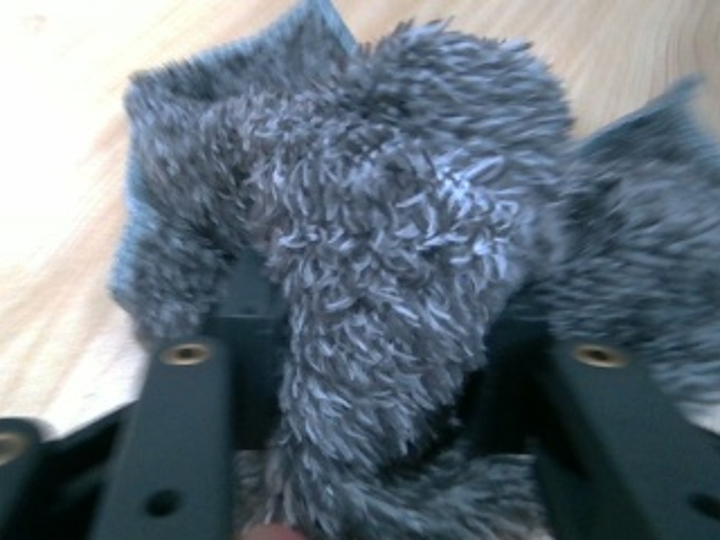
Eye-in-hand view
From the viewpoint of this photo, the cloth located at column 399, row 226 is 8.5cm away.
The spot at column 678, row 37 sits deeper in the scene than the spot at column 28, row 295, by 9.0cm.
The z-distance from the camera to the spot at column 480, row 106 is 9.5cm.
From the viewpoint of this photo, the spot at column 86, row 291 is 12.0cm away.
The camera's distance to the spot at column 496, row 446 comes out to 8.6cm.
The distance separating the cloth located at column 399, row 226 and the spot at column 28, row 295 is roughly 9.9cm.
